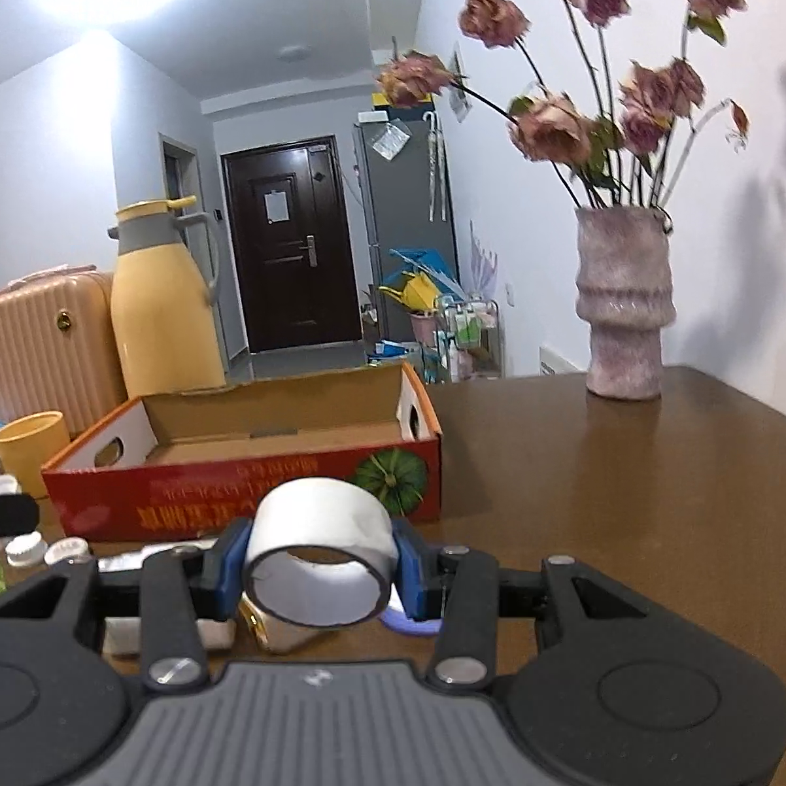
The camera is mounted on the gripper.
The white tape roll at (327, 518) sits 119 millimeters from the camera.
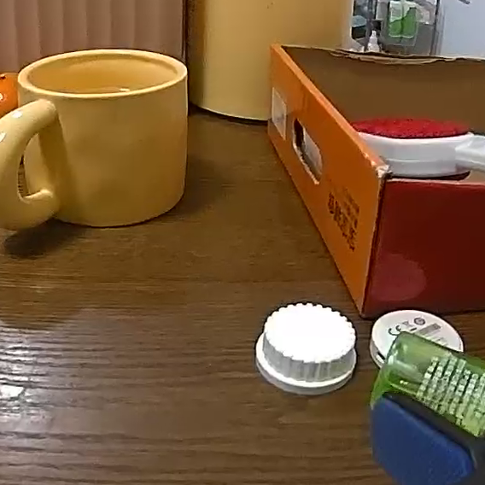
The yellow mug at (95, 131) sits 324 millimeters from the camera.
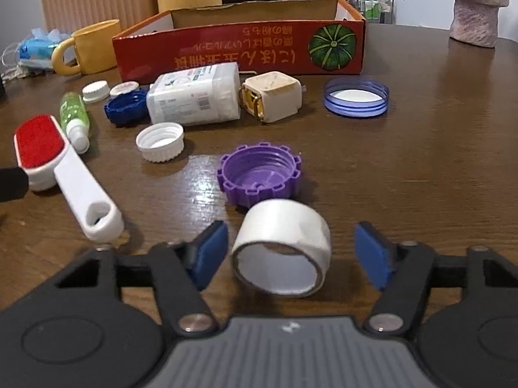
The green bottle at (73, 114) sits 280 millimeters from the camera.
